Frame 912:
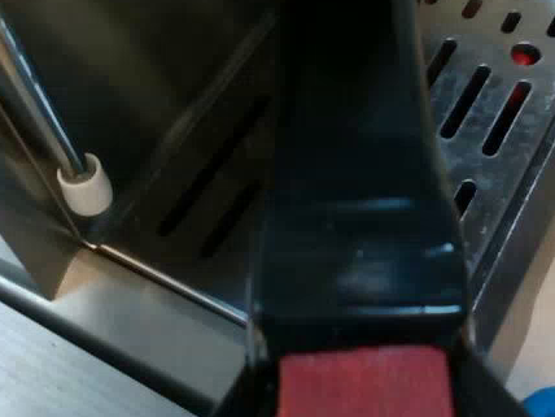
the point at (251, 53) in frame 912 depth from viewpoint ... 29.5 centimeters
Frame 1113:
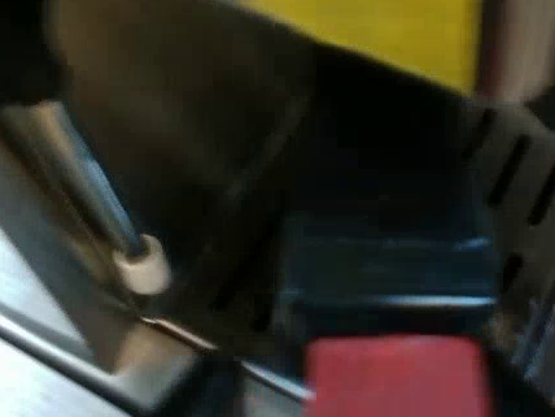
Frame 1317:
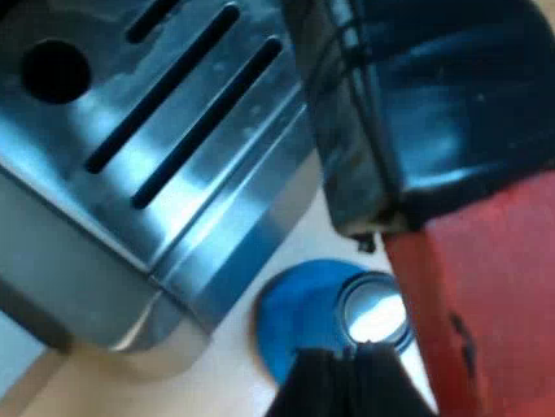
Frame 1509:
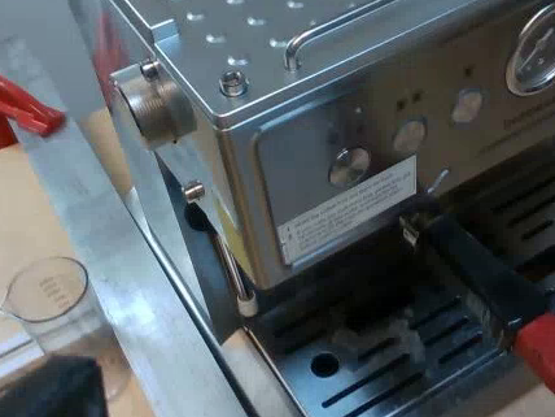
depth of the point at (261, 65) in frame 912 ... 29.2 centimeters
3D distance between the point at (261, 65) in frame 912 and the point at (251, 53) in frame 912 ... 0.7 centimeters
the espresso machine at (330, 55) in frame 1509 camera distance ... 28.7 centimeters
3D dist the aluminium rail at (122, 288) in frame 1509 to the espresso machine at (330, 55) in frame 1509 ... 34.6 centimeters
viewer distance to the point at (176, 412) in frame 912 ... 22.6 centimeters
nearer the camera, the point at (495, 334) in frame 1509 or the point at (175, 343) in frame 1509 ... the point at (495, 334) in frame 1509
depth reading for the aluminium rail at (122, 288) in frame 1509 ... 58.5 centimeters
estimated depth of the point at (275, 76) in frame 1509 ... 28.5 centimeters
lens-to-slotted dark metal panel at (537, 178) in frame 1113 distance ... 27.7 centimeters
